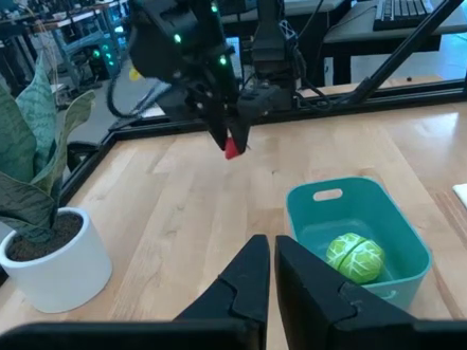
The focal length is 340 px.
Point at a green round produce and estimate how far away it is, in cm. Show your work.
Location: (356, 255)
Edges: (332, 242), (380, 271)
Size in pixels = sqrt((380 - 332)^2 + (271 - 242)^2) = 56 px
Real size ≈ 5.0 cm
Depth = focal length * real size / size in pixels = 340 * 5.0 / 56 = 30.4 cm
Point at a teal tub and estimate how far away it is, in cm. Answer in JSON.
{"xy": [358, 210], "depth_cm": 40.1}
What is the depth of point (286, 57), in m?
0.615
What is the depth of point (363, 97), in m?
0.664
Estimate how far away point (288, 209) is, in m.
0.378
